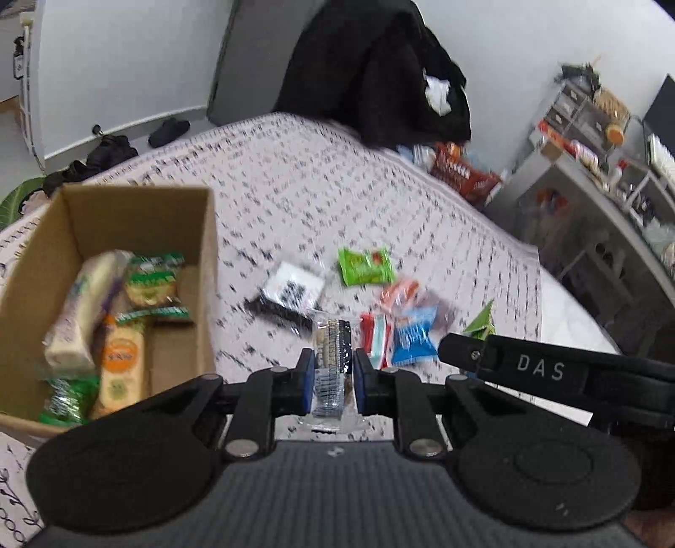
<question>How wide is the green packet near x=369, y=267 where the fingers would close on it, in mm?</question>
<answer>36 millimetres.</answer>
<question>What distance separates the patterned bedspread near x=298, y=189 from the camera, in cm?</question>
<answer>43.2 centimetres.</answer>
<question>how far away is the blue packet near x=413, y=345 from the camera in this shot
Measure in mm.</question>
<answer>292 millimetres.</answer>
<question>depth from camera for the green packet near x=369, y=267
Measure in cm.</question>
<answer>34.8 centimetres.</answer>
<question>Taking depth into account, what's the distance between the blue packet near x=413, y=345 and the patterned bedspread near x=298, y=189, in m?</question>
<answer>0.270 metres.</answer>
